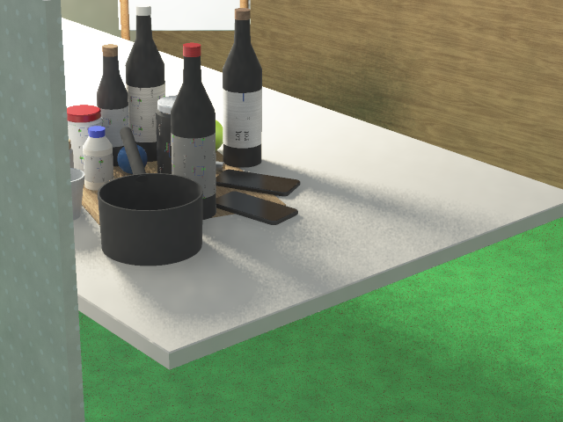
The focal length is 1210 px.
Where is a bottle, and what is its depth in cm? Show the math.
Position in the image: (144, 83)
Edges: (126, 82), (164, 82)
Apparent size = 164 - 126 = 38 px
True size ≈ 7.4 cm
Distance from the camera = focal length · true size / apparent size = 1210 · 7.4 / 38 = 235.6 cm
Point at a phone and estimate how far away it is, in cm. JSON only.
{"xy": [255, 207], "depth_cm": 212.2}
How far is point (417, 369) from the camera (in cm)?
325.5
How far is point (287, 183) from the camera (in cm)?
223.7
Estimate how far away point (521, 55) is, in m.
4.33
